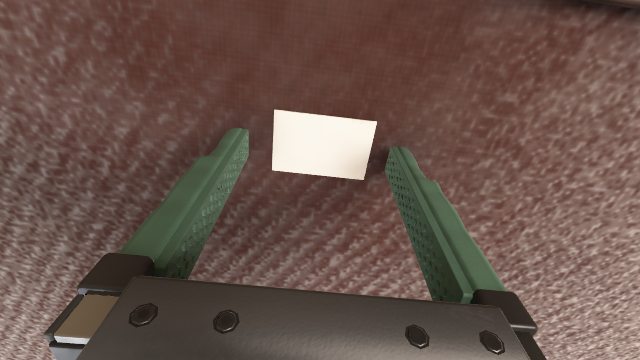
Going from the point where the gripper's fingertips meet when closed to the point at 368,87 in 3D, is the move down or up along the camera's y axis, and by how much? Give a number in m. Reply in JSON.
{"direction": "up", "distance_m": 0.034}

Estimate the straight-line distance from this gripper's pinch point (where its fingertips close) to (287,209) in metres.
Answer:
0.056

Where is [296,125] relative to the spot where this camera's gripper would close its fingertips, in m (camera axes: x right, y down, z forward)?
(-0.013, -0.015, 0.002)

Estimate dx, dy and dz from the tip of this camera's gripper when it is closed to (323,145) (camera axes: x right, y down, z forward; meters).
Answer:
(0.003, -0.004, 0.008)

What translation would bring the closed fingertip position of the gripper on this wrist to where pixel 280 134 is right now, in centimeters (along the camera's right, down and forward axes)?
(-2.3, -1.0, 0.5)

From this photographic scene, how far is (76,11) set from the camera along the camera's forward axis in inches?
5.56

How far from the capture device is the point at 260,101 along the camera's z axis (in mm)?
163

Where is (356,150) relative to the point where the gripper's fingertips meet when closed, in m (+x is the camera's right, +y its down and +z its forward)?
(0.023, -0.001, 0.010)

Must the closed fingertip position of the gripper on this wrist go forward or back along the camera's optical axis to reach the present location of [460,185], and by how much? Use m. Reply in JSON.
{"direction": "forward", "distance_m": 0.023}

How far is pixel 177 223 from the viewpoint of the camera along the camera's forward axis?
0.089m

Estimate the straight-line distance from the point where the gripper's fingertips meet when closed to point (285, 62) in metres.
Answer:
0.051

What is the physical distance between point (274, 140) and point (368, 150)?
0.189 feet

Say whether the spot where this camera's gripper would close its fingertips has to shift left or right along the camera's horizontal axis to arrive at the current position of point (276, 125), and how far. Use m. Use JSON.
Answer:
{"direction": "left", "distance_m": 0.025}

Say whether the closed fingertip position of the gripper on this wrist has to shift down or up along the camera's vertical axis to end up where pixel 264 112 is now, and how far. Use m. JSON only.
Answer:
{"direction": "up", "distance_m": 0.022}

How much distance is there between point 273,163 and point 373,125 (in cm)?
6.6

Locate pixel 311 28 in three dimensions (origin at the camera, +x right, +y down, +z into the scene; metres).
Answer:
(-0.004, -0.076, 0.144)

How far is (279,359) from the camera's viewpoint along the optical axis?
0.050 meters

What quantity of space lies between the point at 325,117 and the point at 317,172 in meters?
0.037

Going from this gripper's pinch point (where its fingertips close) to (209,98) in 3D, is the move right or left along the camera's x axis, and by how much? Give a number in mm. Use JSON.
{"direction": "left", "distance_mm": 62}

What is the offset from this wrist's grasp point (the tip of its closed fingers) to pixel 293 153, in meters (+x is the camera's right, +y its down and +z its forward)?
(-0.016, 0.001, 0.011)
